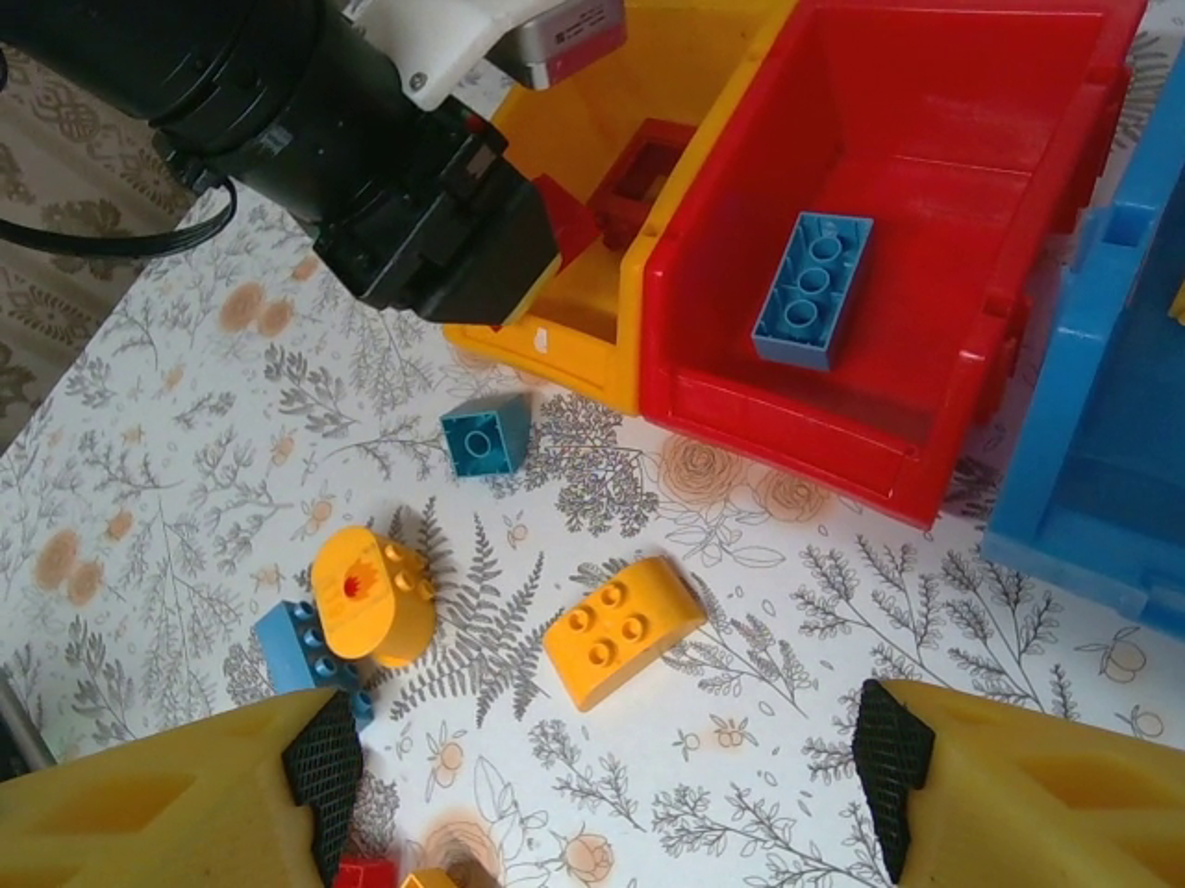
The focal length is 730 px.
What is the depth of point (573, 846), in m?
0.27
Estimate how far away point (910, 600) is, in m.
0.26
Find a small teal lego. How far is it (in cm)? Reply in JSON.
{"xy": [486, 435], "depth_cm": 33.8}
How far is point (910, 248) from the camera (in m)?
0.31
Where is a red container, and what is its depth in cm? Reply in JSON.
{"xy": [815, 446], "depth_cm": 25.8}
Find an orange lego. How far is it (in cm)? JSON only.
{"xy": [628, 635], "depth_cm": 27.4}
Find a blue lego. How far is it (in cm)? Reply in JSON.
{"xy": [813, 285], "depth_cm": 30.5}
